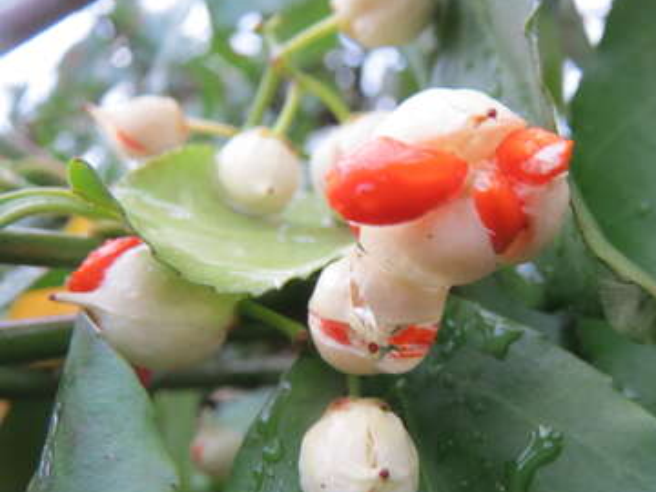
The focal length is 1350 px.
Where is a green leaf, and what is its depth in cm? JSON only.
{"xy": [223, 230], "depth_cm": 8.6}
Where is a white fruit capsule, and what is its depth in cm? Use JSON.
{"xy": [155, 312], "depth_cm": 7.8}
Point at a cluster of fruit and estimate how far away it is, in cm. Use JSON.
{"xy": [427, 221], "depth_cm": 6.7}
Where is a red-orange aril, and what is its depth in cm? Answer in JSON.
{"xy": [394, 183], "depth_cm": 6.6}
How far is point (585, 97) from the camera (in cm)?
9.2
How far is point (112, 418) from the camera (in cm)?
7.5
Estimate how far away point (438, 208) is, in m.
0.067
